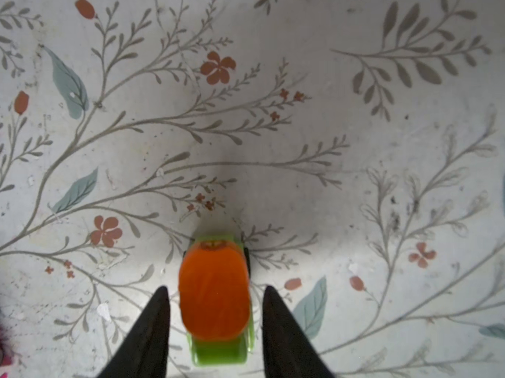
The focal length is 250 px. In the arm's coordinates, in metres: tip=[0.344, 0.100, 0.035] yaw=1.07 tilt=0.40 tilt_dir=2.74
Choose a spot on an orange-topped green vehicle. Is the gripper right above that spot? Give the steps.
Orange-topped green vehicle: pixel (215, 294)
Spot straight below the gripper: (213, 299)
Gap right in the picture: about 0.001 m
Gap up in the picture: about 0.007 m
Picture right, in the arm's axes = (cos(yaw), sin(yaw)) = (cos(1.07), sin(1.07)) = (0.480, 0.877)
Picture up, in the arm's axes = (-sin(yaw), cos(yaw)) = (-0.877, 0.480)
Move = gap right * picture right + gap up * picture up = 0.001 * (0.480, 0.877) + 0.007 * (-0.877, 0.480) = (-0.006, 0.004) m
Target = tip + move = (0.344, 0.100) + (-0.006, 0.004) = (0.338, 0.104) m
Distance to move = sqrt((-0.006)^2 + 0.004^2) = 0.007 m
Lined up (within 0.02 m)? 0.007 < 0.02, so yes
